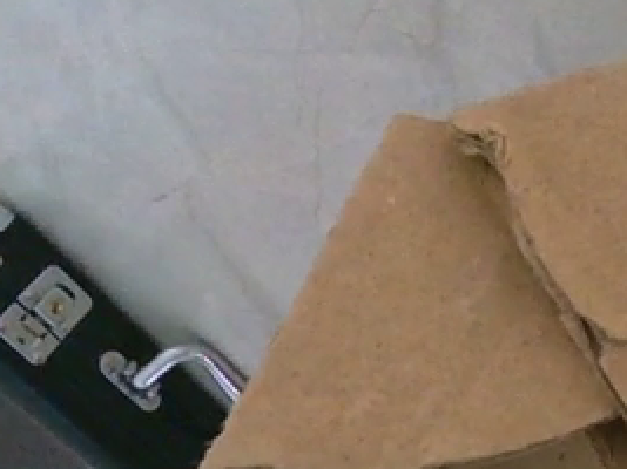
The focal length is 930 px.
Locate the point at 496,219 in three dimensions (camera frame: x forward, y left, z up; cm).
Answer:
(7.8, -1.6, 0.1)

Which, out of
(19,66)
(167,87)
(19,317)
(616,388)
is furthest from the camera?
(19,317)

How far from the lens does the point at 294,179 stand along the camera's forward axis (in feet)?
1.03

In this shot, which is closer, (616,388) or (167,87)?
(616,388)

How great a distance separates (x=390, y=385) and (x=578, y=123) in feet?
0.10

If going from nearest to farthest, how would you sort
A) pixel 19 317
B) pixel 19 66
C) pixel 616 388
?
pixel 616 388 < pixel 19 66 < pixel 19 317

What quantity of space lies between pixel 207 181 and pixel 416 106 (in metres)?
0.11

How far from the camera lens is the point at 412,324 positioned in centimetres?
7.3

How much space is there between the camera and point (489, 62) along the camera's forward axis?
0.780 feet

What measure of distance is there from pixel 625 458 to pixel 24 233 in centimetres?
39.5

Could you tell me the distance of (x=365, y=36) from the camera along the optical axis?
25.5 centimetres

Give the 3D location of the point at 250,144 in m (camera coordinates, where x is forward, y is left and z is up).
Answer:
(0.315, 0.020, 0.030)

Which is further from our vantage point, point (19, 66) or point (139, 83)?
point (19, 66)

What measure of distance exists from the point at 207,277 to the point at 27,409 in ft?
0.35

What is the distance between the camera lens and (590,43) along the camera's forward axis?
0.22 meters

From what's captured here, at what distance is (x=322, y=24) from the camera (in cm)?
26.0

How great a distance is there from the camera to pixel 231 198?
34.3 cm

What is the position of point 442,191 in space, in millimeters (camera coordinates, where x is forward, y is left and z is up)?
(80, -11, 4)

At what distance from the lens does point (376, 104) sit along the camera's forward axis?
0.27 m

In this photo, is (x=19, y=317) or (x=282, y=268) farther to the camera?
(x=19, y=317)

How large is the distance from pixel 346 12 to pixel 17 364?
244 millimetres

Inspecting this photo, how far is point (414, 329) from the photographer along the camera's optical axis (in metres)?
0.07
